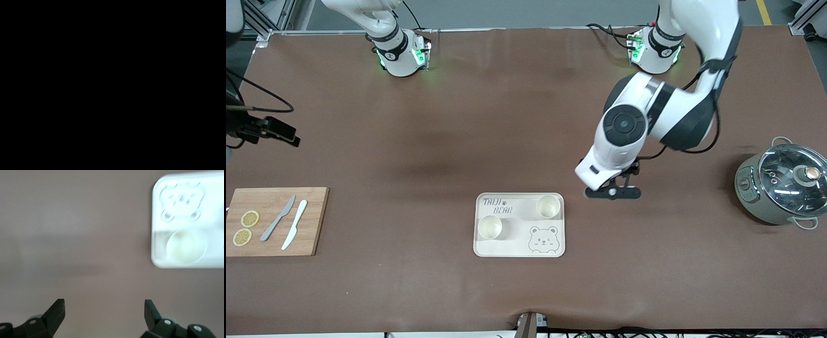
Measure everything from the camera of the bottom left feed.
How far is the tray at x=158, y=240 to point x=25, y=209, in mm? Roughly is fine.
380
closest to cam between point x=16, y=321 and point x=179, y=259?
point x=179, y=259
Looking at this photo, what's the depth of the tray at x=158, y=240, in mm? Roughly is fine.
354
In this picture, how far from the camera is point x=114, y=261, in mm? Roughly is fine.
385
I need to know if point x=52, y=214 is closer than 200 millimeters to the camera. Write 1 for yes and 0 for no.
0
Please compute the straight-line distance between point x=84, y=187 and point x=16, y=321. [mm] Roughly is fine.
507
